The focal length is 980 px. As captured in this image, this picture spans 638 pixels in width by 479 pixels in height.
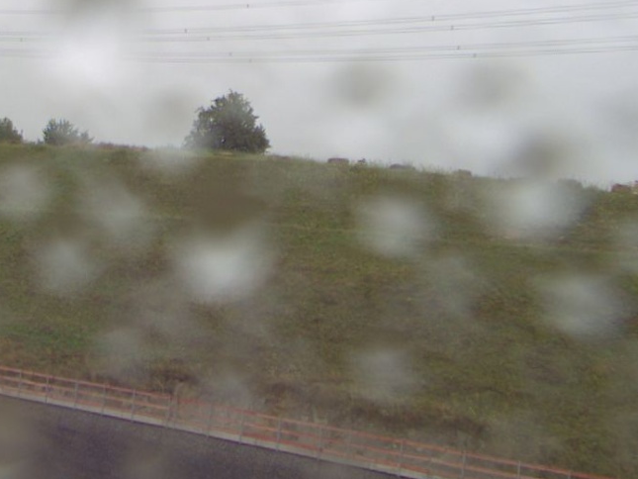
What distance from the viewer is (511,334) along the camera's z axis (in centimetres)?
4915

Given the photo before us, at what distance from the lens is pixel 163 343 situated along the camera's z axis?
5214cm

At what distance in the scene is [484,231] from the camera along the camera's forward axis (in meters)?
61.2

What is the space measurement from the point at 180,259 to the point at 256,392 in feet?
48.8

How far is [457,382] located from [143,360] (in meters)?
15.7

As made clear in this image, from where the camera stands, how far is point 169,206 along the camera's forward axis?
7071cm

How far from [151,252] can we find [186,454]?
20.1 metres

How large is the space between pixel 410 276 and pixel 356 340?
19.3ft

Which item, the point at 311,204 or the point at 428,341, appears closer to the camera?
the point at 428,341

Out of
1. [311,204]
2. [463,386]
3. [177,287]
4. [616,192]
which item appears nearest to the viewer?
[463,386]

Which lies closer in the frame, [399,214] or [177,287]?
[177,287]

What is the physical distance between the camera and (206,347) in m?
51.3

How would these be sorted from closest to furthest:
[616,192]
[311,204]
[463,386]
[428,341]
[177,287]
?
[463,386]
[428,341]
[177,287]
[616,192]
[311,204]

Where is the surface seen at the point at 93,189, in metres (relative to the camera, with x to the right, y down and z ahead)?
(-17.82, -3.86, 75.69)

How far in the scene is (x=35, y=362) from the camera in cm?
5241

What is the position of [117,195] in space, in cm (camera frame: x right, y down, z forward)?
(-1555, -328, 7393)

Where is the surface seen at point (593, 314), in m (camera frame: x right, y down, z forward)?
(12.58, 3.42, 49.67)

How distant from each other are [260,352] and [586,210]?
22561 millimetres

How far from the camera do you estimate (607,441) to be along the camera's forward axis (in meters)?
42.2

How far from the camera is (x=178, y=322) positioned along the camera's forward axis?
2116 inches

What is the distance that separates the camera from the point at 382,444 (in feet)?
146

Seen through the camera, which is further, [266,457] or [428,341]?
[428,341]

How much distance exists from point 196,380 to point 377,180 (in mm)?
24182
